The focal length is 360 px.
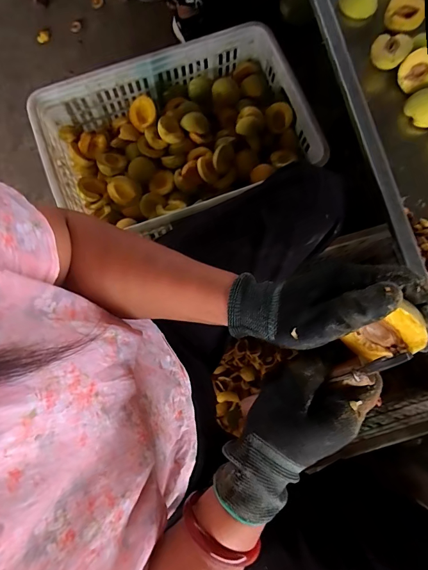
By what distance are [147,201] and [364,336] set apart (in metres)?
0.583

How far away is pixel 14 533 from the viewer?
0.611ft

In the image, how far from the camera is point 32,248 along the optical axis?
25.2 cm

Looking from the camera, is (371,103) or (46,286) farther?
(371,103)

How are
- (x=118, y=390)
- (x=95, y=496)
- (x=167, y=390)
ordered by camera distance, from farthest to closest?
(x=167, y=390)
(x=118, y=390)
(x=95, y=496)

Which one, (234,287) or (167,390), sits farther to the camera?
(167,390)

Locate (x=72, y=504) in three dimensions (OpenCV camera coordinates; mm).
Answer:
(-94, 146, 237)

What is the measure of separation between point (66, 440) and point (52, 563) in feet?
0.216

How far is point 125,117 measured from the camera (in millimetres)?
808

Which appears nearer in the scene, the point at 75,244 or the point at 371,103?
the point at 75,244

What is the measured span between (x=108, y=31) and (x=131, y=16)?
7.6cm

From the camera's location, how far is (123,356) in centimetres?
31.5

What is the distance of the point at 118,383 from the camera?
0.974ft

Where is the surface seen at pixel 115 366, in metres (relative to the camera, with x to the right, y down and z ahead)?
(-0.082, 0.068, 0.296)

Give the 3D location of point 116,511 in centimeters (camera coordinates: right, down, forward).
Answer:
(-6.9, 16.0, 25.2)

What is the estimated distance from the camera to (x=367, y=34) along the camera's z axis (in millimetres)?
578

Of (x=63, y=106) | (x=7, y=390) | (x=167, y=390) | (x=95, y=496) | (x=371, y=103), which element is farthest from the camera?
(x=63, y=106)

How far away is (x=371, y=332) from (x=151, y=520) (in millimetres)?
224

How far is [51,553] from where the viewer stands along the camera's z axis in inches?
8.29

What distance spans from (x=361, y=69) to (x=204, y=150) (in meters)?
0.306

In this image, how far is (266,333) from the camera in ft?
0.901

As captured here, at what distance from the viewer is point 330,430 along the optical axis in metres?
0.245

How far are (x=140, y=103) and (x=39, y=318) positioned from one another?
64.2 centimetres
